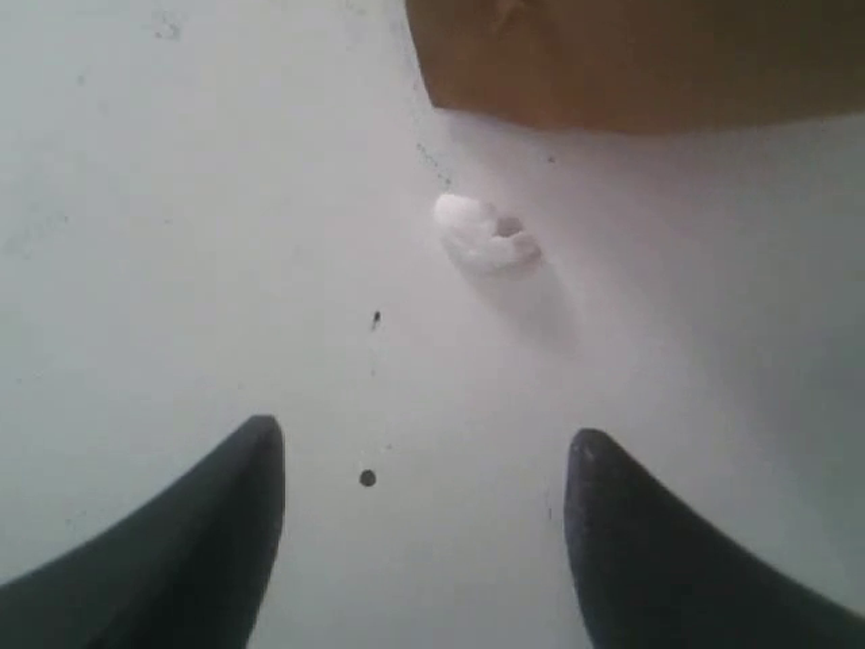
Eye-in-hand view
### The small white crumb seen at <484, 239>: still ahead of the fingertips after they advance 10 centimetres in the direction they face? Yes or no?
No.

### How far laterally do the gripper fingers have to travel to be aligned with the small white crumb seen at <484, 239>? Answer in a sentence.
The side-to-side move that centers the gripper on the small white crumb seen at <484, 239> is 16 millimetres to the right.

